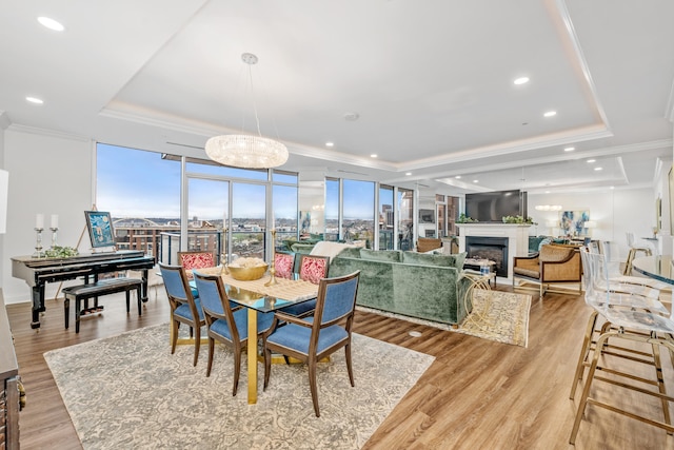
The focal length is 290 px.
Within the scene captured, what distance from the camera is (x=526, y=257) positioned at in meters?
5.55

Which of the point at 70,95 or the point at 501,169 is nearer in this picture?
the point at 70,95

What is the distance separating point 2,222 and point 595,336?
4.91 meters

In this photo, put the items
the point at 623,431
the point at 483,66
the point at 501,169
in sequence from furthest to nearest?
the point at 501,169 → the point at 483,66 → the point at 623,431

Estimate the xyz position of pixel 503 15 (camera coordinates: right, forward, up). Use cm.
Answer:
(124, 217, 156)

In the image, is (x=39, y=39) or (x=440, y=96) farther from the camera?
(x=440, y=96)

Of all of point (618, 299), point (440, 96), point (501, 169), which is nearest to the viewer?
point (618, 299)

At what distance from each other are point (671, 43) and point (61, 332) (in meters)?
6.33

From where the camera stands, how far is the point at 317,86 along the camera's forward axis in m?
3.33

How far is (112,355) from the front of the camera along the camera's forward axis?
2777mm

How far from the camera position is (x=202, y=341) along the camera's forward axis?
10.1ft

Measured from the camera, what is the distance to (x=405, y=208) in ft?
33.8

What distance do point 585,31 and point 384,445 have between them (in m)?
3.09

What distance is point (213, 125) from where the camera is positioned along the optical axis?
4684mm

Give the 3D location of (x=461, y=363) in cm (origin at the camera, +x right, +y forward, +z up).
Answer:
(116, 272, -129)

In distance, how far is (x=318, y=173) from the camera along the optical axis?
7.61m

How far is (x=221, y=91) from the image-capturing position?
136 inches

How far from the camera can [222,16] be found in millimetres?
2188

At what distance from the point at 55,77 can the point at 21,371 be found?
8.75ft

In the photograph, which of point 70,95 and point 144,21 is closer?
point 144,21

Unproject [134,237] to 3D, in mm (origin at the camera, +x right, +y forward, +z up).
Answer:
(-3861, 5551, -241)

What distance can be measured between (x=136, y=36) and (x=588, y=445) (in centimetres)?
405

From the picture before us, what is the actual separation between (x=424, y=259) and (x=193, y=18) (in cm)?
340
